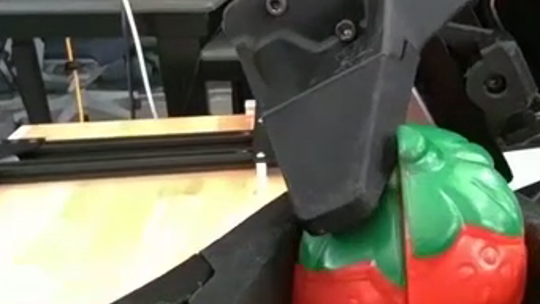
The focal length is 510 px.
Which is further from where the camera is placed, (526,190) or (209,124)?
(209,124)

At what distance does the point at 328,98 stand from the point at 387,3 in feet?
0.091

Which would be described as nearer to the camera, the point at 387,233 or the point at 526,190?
the point at 387,233

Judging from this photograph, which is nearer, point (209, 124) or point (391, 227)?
point (391, 227)

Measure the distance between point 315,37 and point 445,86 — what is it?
4.6cm

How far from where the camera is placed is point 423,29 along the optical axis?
4.38 inches

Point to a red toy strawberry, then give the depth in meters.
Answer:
(414,285), 0.076 meters

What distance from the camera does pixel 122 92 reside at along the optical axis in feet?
9.196

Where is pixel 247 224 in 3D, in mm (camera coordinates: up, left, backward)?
(-12, 3, -89)

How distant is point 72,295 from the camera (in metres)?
0.442

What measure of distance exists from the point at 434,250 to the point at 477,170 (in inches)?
0.65

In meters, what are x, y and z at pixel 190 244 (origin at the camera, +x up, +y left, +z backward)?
(-0.084, 0.070, -0.492)

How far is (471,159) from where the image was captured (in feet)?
0.276

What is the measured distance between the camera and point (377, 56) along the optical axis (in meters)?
0.099

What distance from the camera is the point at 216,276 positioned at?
70mm

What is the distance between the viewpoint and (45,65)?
2337 mm

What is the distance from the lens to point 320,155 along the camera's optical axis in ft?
0.300

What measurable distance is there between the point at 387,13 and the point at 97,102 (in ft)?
9.001
